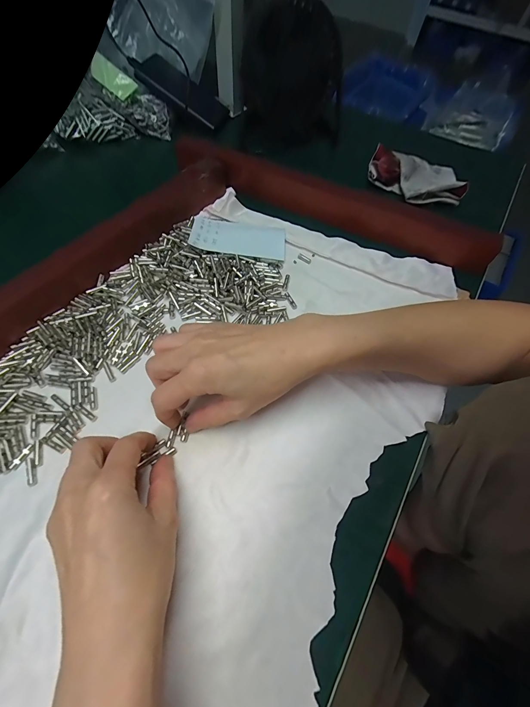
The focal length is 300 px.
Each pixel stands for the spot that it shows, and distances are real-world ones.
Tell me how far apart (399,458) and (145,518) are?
0.185 m

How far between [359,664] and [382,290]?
0.392 m

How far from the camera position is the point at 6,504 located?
0.217m

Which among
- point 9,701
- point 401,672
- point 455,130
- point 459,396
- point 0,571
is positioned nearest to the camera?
point 9,701

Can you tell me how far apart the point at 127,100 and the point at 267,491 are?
0.537 meters

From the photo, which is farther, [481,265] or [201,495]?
[481,265]

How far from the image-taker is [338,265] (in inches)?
13.26

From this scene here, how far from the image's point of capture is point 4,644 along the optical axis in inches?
7.05

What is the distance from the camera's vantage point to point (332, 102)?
16.83 inches

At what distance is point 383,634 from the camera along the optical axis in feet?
1.052

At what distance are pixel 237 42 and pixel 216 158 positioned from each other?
0.608 ft

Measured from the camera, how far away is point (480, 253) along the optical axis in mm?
311

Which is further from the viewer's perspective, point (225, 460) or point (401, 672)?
point (401, 672)

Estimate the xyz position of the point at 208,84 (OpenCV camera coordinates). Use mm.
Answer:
(-86, -411, 460)

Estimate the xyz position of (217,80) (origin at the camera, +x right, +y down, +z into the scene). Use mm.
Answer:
(-72, -412, 454)

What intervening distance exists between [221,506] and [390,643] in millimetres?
271

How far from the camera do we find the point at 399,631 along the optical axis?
1.064 ft

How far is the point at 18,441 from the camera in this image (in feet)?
0.767

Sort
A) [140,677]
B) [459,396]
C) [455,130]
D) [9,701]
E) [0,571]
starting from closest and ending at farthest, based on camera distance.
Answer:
1. [140,677]
2. [9,701]
3. [0,571]
4. [459,396]
5. [455,130]

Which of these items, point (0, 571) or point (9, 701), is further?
point (0, 571)

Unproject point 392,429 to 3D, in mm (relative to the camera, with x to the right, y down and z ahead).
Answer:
(104, 62, 246)

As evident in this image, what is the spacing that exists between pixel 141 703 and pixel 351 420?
19.7 cm

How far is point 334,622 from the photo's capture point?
0.188m
